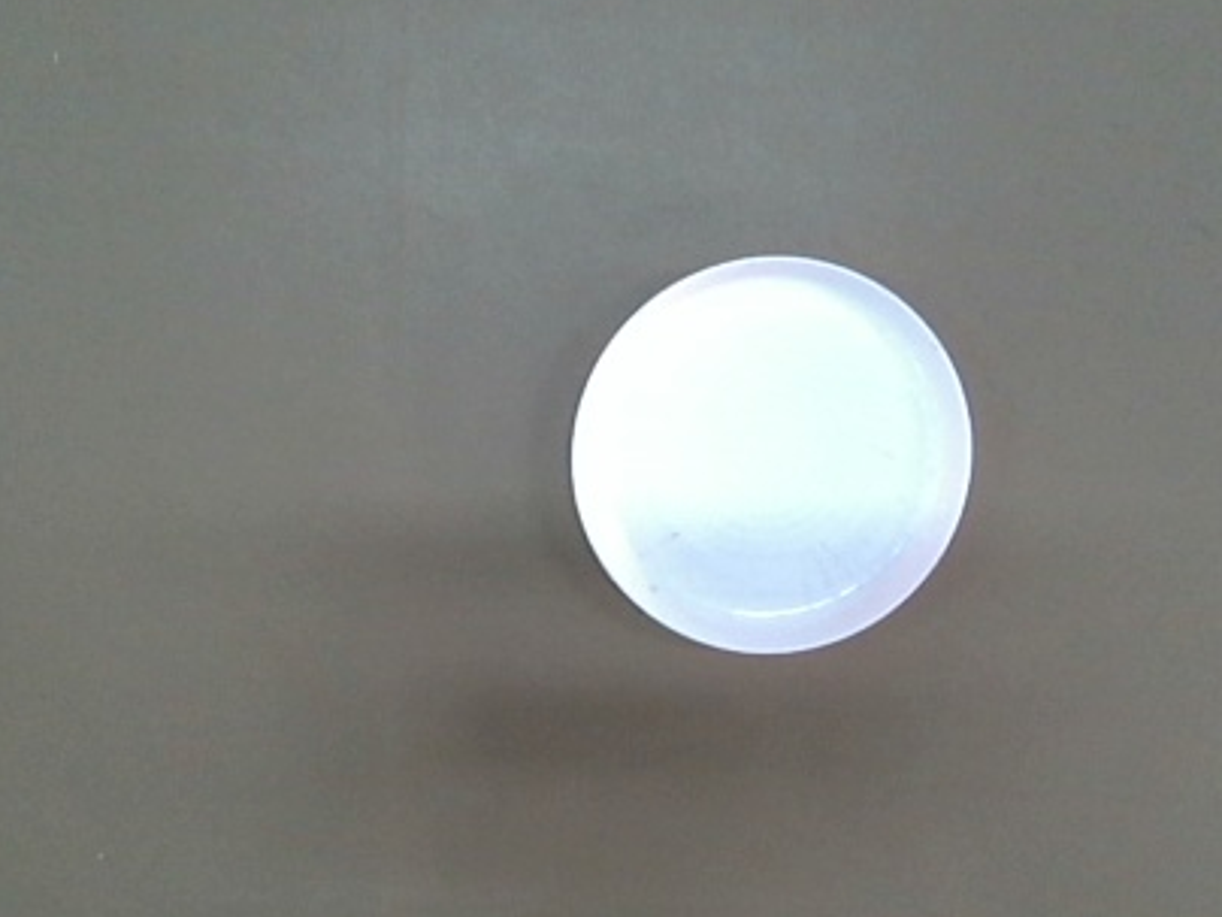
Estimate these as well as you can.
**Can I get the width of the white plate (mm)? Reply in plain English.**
184 mm wide.

